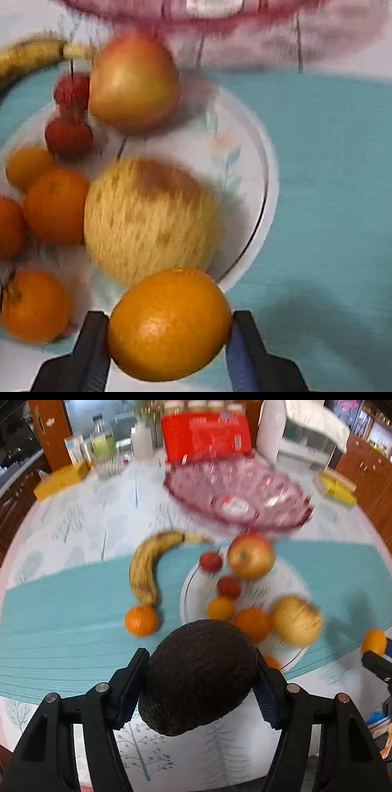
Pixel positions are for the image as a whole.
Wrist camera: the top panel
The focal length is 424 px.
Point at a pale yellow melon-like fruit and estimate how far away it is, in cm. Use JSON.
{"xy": [153, 221], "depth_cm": 18.2}
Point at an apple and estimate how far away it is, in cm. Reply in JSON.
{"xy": [136, 82], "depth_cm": 24.3}
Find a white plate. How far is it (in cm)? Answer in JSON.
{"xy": [253, 152], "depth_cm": 26.3}
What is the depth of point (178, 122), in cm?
28.7
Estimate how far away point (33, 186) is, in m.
0.24
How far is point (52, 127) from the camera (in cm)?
26.7
